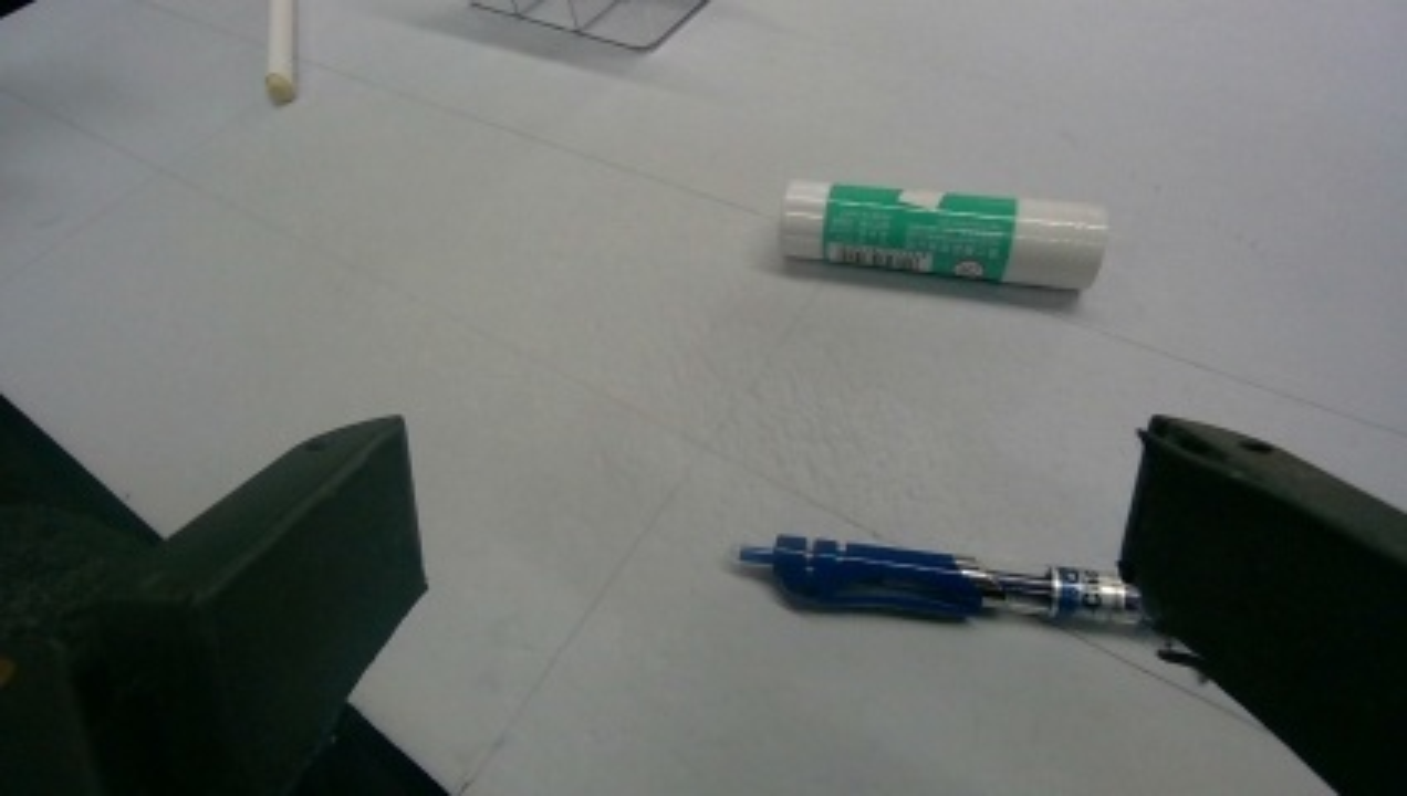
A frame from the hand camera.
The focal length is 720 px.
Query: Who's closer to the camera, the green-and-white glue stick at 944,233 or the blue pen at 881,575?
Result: the blue pen
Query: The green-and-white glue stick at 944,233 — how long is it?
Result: 98 millimeters
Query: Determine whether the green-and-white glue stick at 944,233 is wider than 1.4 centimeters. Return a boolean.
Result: true
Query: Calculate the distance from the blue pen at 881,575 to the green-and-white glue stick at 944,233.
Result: 109 millimeters
